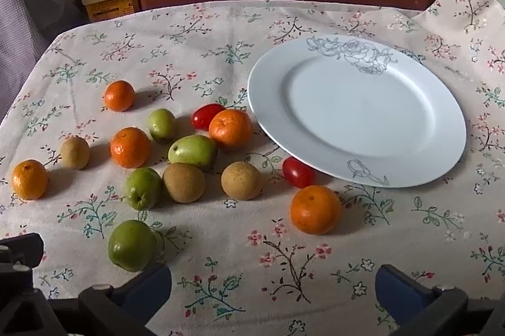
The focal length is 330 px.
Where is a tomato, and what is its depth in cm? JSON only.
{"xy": [201, 118], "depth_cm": 26.2}
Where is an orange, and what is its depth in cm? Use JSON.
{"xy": [316, 206], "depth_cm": 20.7}
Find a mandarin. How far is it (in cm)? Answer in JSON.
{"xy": [231, 126], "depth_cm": 24.3}
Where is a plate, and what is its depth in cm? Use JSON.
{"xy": [355, 108], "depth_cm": 29.1}
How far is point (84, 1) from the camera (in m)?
0.45
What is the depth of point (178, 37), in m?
0.35
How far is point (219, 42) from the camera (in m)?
0.35
